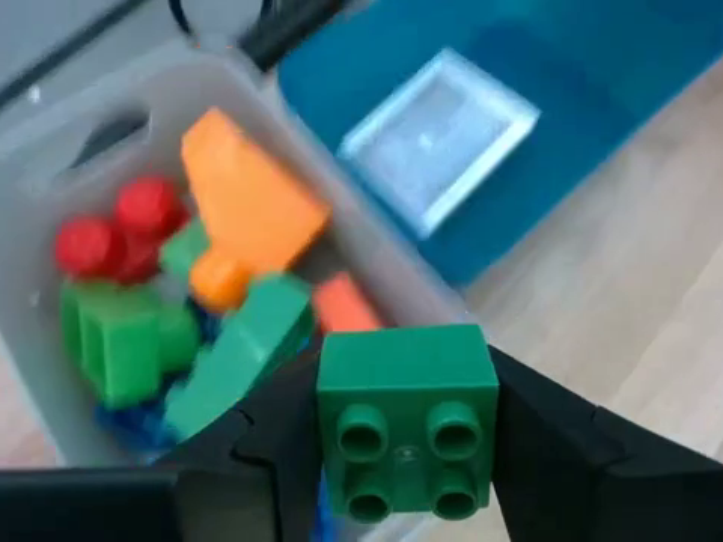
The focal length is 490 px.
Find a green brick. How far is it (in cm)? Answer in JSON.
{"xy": [407, 378], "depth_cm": 8.5}
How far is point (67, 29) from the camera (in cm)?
142.2
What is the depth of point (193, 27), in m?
1.383
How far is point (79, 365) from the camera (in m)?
0.200
